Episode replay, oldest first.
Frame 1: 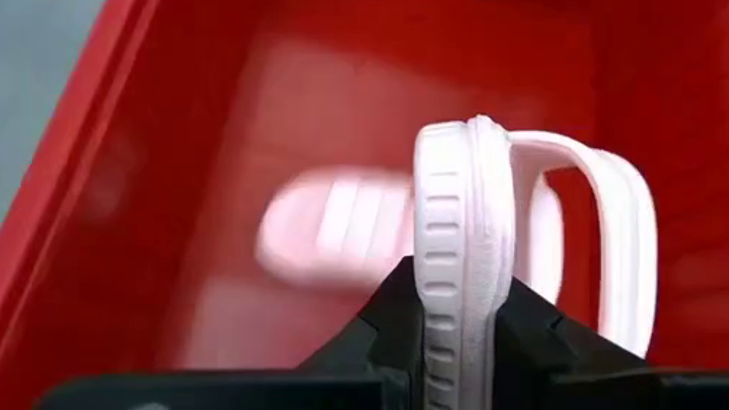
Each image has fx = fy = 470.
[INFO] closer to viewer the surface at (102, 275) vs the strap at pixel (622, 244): The strap at pixel (622, 244).
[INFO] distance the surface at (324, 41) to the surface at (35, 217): 35.2 centimetres.
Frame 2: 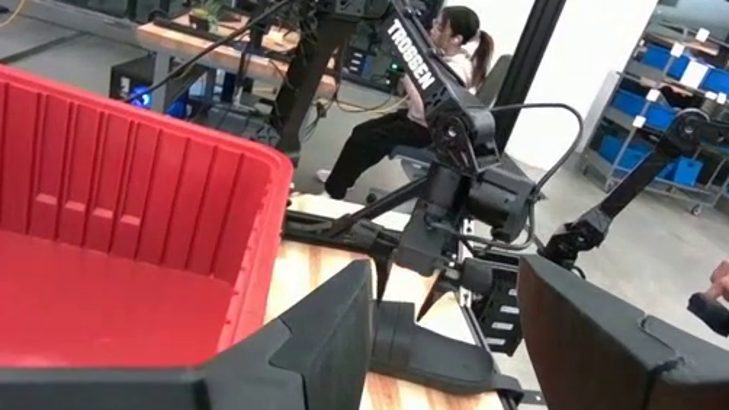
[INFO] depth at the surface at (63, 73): 339.6 centimetres.
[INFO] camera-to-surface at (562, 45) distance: 450.7 centimetres.
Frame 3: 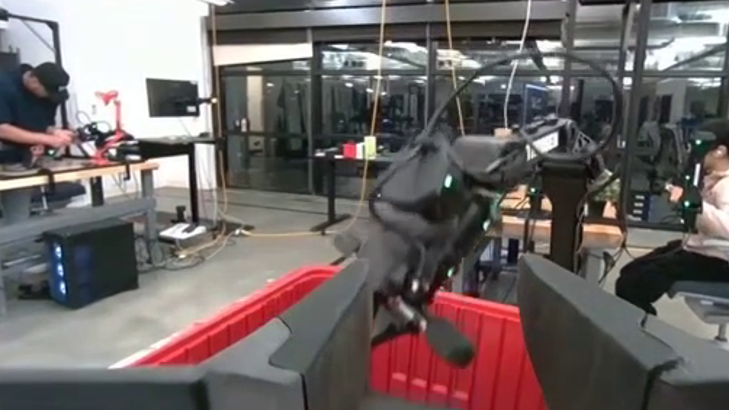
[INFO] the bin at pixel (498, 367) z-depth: 65.0 centimetres.
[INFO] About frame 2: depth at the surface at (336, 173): 260.0 centimetres.
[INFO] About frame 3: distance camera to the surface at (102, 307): 316.4 centimetres.
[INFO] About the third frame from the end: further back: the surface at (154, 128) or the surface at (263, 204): The surface at (263, 204).
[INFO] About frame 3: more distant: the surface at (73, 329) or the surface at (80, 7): The surface at (80, 7).
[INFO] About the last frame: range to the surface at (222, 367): 6.2 centimetres.
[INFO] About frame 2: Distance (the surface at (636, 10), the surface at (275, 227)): 518.8 centimetres.
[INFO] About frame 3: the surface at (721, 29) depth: 401.7 centimetres.
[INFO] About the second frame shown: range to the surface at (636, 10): 438.2 centimetres.
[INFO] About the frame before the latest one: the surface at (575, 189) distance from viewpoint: 469.1 centimetres.
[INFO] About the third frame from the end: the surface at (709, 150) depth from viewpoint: 32.9 centimetres.
